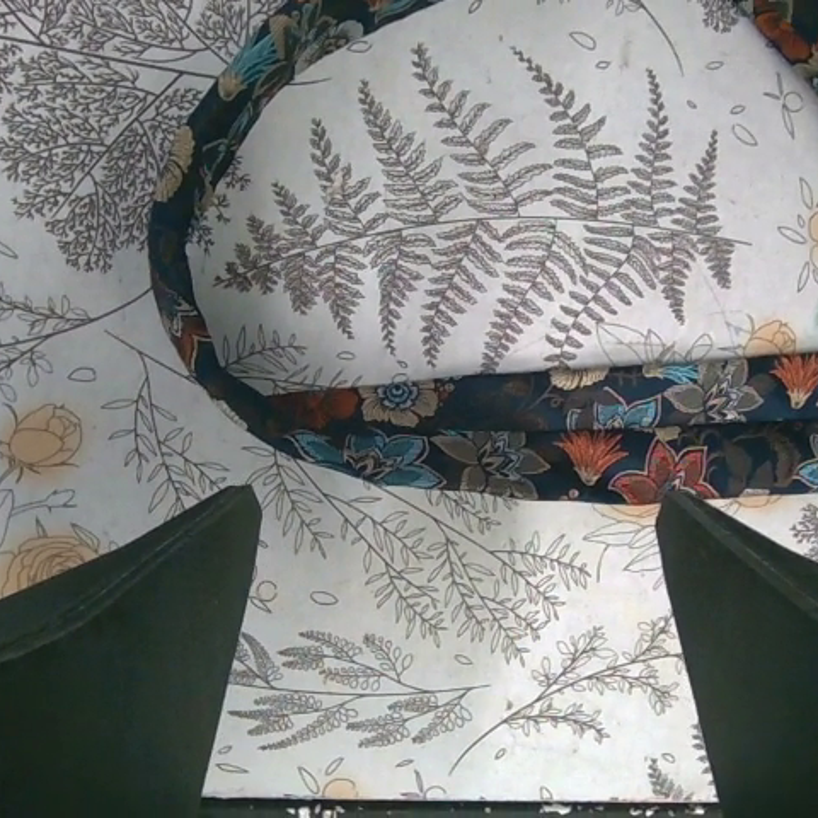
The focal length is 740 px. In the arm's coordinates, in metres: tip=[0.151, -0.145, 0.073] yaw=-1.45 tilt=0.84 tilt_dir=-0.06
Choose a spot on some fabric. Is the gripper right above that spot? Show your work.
Fabric: at (796, 425)
Spot straight below the gripper: (428, 477)
Gap right in the picture ≈ 0.124 m
Gap up in the picture ≈ 0.011 m
Picture right, in the arm's axes = (cos(yaw), sin(yaw)) = (cos(-1.45), sin(-1.45)) = (0.121, -0.993)
Picture up, in the arm's axes = (-sin(yaw), cos(yaw)) = (0.993, 0.121)
Move = gap right * picture right + gap up * picture up = 0.124 * (0.121, -0.993) + 0.011 * (0.993, 0.121) = (0.026, -0.122) m
Goal = tip + move = (0.151, -0.145) + (0.026, -0.122) = (0.177, -0.267) m
Length of the move = sqrt(0.026^2 + (-0.122)^2) = 0.125 m
Lined up (within 0.02 m)? 0.125 >= 0.02, so no
